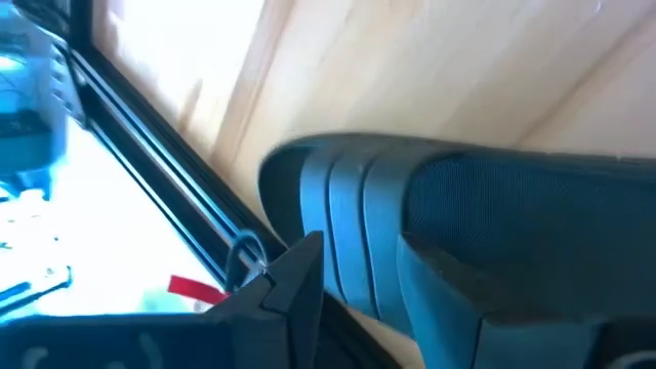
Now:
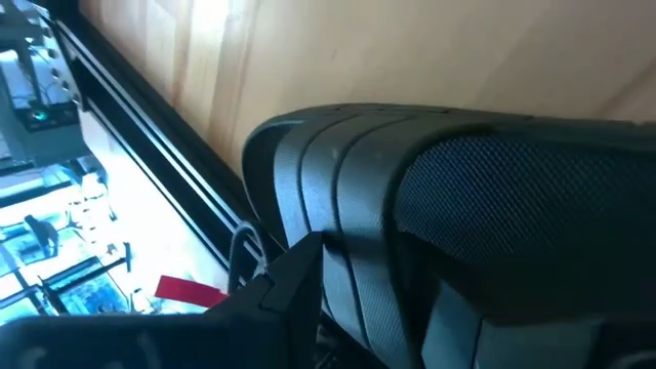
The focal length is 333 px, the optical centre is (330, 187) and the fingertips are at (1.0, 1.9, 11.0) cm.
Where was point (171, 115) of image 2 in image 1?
[179, 142]
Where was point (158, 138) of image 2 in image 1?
[166, 160]
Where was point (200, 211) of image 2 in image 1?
[197, 224]
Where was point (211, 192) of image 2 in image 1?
[214, 207]
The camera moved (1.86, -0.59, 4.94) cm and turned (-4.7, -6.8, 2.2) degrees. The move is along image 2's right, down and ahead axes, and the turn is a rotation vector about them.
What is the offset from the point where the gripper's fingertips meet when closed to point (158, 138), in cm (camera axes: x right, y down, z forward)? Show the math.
Match in image 1: (166, 160)
Lens distortion: small
Without the rotation = (166, 160) rotated by (4.7, 6.8, -2.2) degrees = (210, 140)
Parallax in x = 210 - 158 = 52 px
Pixels from centre = 210 - 330 = -120 px
Depth = (focal length * move right - pixels from centre * move ahead) / parallax = (333 * 1.86 - (-120) * 4.94) / 52 = (619.38 - (-592.8)) / 52 = 1212.18 / 52 = 23.3 cm
Right of the camera ≈ -12.2 cm
Down from the camera ≈ -3.4 cm
Offset = (right, down, depth) - fingertips = (-12.2, -3.4, 23.3) - (1.0, 1.9, 11.0) = (-13.2, -5.3, 12.3) cm
Between the fingers? no
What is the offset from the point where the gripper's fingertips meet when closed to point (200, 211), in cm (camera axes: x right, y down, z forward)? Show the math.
Match in image 1: (197, 224)
Lens distortion: small
Without the rotation = (197, 224) rotated by (4.7, 6.8, -2.2) degrees = (243, 200)
Parallax in x = 243 - 200 = 43 px
Pixels from centre = 243 - 330 = -87 px
Depth = (focal length * move right - pixels from centre * move ahead) / parallax = (333 * 1.86 - (-87) * 4.94) / 43 = (619.38 - (-429.78)) / 43 = 1049.16 / 43 = 24.4 cm
Right of the camera = (x - centre x) * depth / focal length = (200 - 330) * 24.4 / 333 = -9.5 cm
Down from the camera = (y - centre y) * depth / focal length = (211 - 187) * 24.4 / 333 = 1.8 cm
Offset = (right, down, depth) - fingertips = (-9.5, 1.8, 24.4) - (1.0, 1.9, 11.0) = (-10.5, -0.1, 13.4) cm
Between the fingers? no
